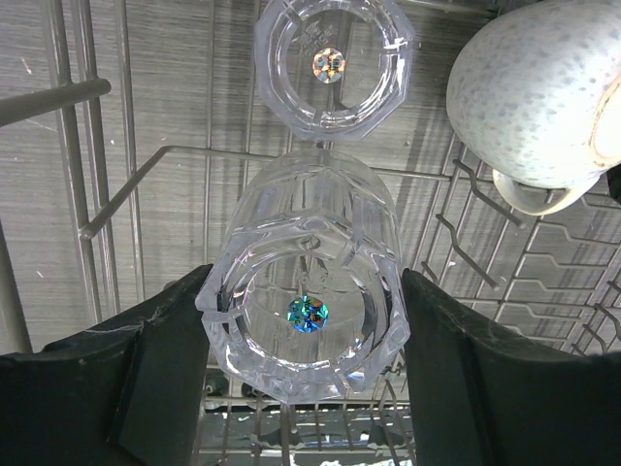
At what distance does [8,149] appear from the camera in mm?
270

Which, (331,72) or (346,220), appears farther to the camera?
(331,72)

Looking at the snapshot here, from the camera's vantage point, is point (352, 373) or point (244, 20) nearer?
point (352, 373)

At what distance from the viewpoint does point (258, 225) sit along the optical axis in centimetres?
11.2

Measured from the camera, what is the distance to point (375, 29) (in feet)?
0.479

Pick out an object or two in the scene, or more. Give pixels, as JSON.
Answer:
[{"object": "clear glass tumbler", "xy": [309, 321]}]

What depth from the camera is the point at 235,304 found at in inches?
4.59

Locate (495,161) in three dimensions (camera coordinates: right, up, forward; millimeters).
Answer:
(104, 41, 212)

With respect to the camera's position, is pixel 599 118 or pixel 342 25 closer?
pixel 342 25

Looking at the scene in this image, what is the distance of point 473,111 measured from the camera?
206 millimetres

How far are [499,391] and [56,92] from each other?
13.7 cm

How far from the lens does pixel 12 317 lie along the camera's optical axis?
0.099 m

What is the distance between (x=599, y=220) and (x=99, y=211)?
1.241 feet

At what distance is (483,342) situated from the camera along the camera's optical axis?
80mm

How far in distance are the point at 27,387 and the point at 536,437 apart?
0.076 metres

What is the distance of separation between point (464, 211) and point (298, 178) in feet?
0.710

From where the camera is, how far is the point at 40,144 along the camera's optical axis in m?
0.271

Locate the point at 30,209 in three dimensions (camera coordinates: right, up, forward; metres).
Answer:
(-0.218, 0.020, 0.292)
